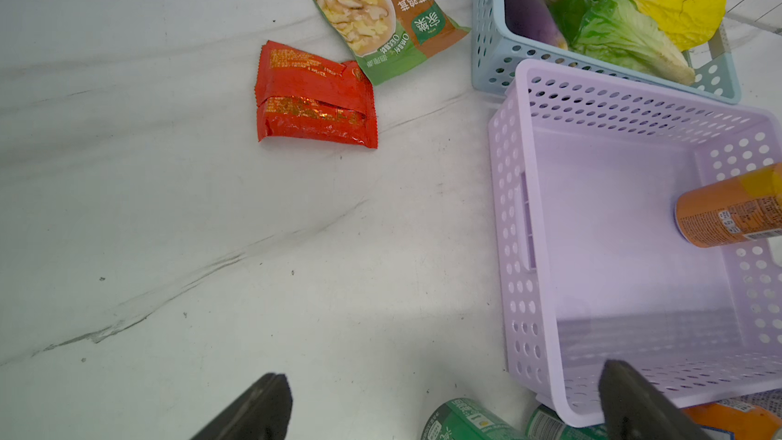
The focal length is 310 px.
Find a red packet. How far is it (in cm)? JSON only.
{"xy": [314, 94], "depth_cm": 25.9}
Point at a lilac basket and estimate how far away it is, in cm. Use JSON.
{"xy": [724, 324], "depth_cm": 35.2}
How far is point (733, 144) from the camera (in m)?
0.363
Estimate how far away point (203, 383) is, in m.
0.211
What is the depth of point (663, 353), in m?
0.330
